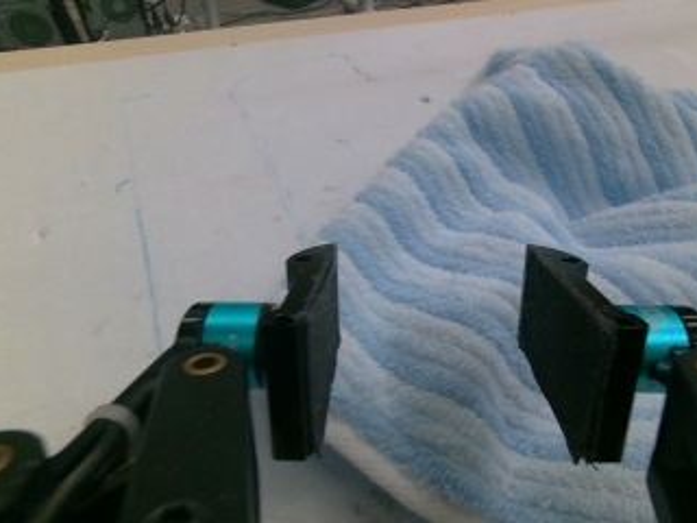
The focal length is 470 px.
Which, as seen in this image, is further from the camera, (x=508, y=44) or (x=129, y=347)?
(x=508, y=44)

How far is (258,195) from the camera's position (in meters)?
0.19

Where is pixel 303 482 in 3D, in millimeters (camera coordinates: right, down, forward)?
(-11, 55, 118)

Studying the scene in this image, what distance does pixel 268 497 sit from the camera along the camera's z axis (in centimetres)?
11.6

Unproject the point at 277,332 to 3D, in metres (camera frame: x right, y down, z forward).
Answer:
(-0.011, 0.011, 0.074)

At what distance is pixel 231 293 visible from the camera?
15.9 centimetres

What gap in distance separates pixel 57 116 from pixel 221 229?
0.380ft

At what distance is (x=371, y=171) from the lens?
20.4 centimetres

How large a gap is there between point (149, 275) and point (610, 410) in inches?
5.65

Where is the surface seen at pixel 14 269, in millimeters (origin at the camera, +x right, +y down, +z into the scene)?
(-111, 3, 166)

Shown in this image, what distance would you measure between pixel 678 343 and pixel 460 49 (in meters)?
0.26

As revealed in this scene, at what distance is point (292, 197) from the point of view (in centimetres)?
19.1

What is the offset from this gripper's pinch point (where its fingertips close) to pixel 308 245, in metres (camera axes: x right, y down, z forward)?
(-0.033, -0.013, 0.061)

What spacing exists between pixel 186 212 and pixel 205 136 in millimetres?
52

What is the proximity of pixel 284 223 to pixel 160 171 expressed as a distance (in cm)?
6.2

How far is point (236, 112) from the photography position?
9.22 inches

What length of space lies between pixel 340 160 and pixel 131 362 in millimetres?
116

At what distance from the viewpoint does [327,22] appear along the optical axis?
318mm

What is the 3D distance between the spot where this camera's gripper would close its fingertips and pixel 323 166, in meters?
0.11

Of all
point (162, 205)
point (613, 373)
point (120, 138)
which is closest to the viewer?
point (613, 373)

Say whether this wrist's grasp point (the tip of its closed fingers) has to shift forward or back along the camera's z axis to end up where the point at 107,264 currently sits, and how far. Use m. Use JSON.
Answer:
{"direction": "forward", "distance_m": 0.055}

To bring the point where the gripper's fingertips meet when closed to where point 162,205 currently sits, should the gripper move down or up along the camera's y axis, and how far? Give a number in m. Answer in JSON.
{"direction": "up", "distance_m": 0.029}

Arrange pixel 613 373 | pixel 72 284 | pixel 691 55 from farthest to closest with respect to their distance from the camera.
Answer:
pixel 691 55 > pixel 72 284 > pixel 613 373

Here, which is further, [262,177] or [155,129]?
[155,129]

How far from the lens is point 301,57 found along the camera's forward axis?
276mm

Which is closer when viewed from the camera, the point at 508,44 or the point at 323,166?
the point at 323,166

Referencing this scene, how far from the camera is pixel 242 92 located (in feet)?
0.81
